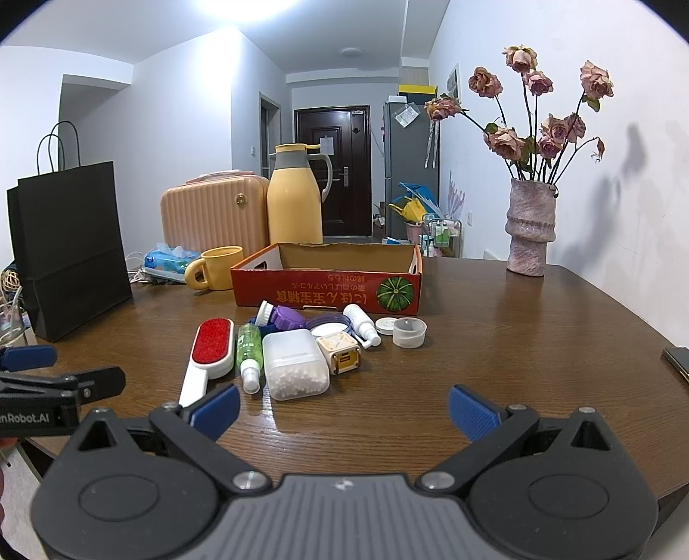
> Is the vase @ (529, 228) further away from the camera than the spot at pixel (478, 215)? Return a boolean.
false
> Distance of the spot at pixel (202, 151) from the lens in m?
2.63 m
> Quick one: how much further out is the spot at pixel (187, 122) than the spot at pixel (98, 327) in m?
2.02 m
> Are the camera and the spot at pixel (172, 477) separated by more than 0.04 m? Return a boolean.
true
